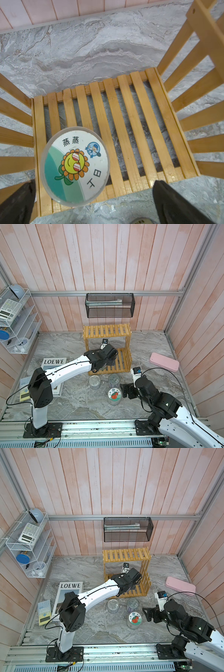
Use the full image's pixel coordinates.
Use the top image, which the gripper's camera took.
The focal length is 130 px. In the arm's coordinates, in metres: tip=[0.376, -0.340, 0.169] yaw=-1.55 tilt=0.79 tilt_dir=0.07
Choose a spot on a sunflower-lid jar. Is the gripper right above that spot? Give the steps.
Sunflower-lid jar: at (76, 167)
Spot straight below the gripper: (96, 176)
Gap right in the picture: about -0.024 m
Gap up in the picture: about 0.009 m
Picture right, in the arm's axes = (cos(yaw), sin(yaw)) = (cos(-1.55), sin(-1.55)) = (0.021, -1.000)
Picture up, in the arm's axes = (-sin(yaw), cos(yaw)) = (1.000, 0.021)
Move = gap right * picture right + gap up * picture up = -0.024 * (0.021, -1.000) + 0.009 * (1.000, 0.021) = (0.008, 0.024) m
Goal = tip + move = (0.376, -0.340) + (0.008, 0.024) = (0.384, -0.316) m
Length of the move = sqrt(0.008^2 + 0.024^2) = 0.025 m
Lined up (within 0.02 m)? 0.025 >= 0.02, so no
